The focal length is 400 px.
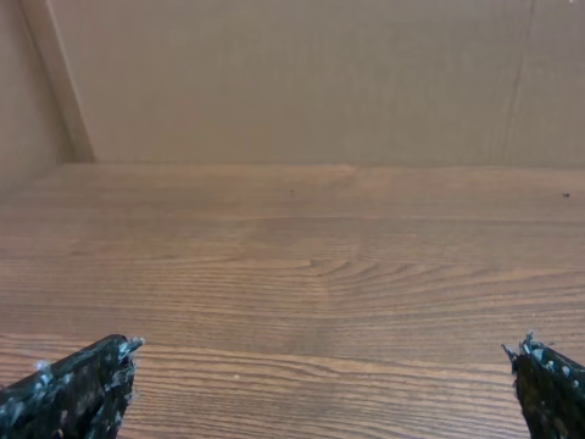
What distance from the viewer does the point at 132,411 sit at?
0.28 meters

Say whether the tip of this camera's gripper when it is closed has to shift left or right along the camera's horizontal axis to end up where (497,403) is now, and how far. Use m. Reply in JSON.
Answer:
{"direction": "right", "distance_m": 0.129}

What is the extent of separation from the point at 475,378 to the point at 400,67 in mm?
424

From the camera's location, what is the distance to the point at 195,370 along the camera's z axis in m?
0.31

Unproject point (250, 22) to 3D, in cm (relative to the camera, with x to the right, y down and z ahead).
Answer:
(-5.7, -27.3, 55.6)

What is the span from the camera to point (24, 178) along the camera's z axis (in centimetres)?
66.8

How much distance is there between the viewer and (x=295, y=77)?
57.9 cm

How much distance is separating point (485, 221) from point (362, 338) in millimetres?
231

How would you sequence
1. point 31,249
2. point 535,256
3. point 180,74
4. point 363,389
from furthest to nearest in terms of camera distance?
point 180,74
point 31,249
point 535,256
point 363,389

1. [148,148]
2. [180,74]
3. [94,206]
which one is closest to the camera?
[94,206]

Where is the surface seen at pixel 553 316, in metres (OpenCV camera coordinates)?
(0.218, 0.081, 0.308)

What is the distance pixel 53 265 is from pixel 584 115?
2.291 feet

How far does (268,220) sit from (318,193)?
0.09 metres

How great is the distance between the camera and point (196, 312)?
1.187 feet

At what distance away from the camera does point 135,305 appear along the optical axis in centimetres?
37.9

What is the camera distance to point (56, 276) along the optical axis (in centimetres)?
43.4

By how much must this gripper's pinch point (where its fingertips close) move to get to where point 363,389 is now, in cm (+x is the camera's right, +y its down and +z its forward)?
(4.2, 8.6, 17.9)

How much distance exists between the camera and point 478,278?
1.176 feet

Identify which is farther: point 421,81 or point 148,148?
point 148,148

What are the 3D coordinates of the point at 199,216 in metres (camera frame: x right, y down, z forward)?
(-0.117, -0.004, 0.517)

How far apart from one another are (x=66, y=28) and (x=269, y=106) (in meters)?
0.32

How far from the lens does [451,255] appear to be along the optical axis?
1.293 ft

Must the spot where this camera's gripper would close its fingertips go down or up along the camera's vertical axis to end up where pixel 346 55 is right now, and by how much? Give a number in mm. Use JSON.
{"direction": "up", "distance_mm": 263}

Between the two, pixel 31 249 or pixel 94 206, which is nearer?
pixel 31 249

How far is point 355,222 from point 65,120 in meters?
0.54

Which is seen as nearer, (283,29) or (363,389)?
(363,389)

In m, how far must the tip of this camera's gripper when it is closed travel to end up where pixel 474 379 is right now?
0.23
